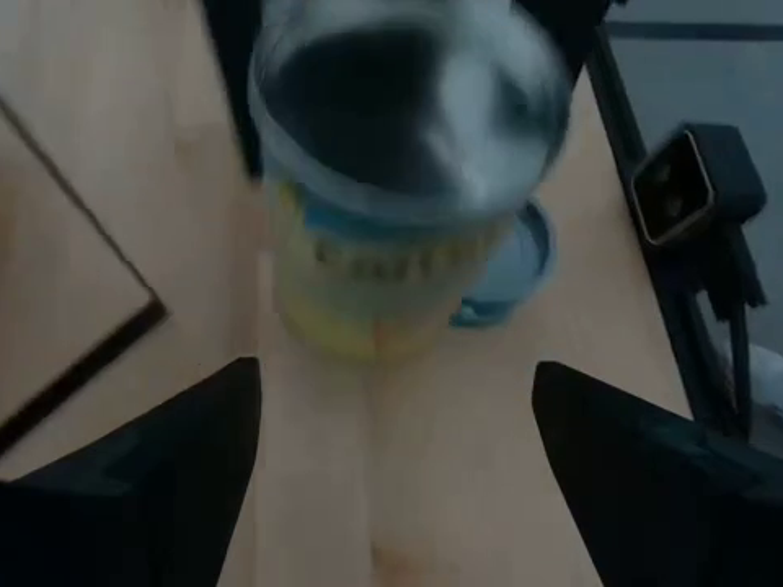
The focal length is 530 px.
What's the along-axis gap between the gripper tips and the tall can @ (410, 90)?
About 3.0 centimetres.
